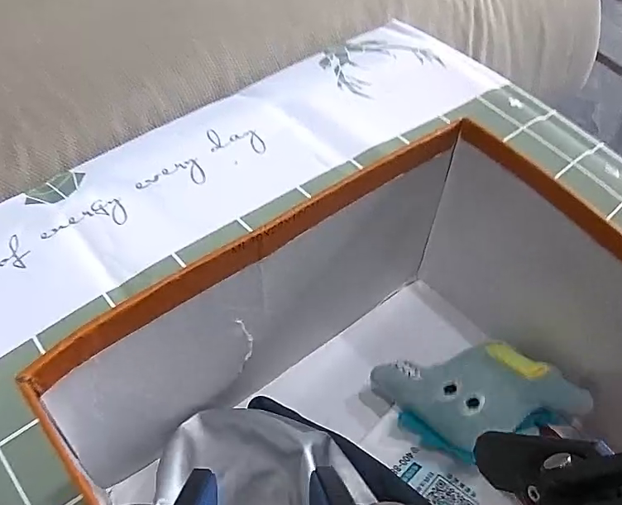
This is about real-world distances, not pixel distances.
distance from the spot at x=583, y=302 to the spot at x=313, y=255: 0.121 m
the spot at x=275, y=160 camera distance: 0.410 m
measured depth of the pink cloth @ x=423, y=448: Not in the image
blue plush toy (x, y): x=480, y=393
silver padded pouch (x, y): x=257, y=471
